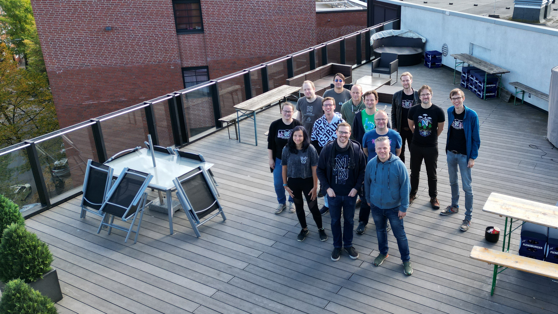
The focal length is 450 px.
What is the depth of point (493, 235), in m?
5.57
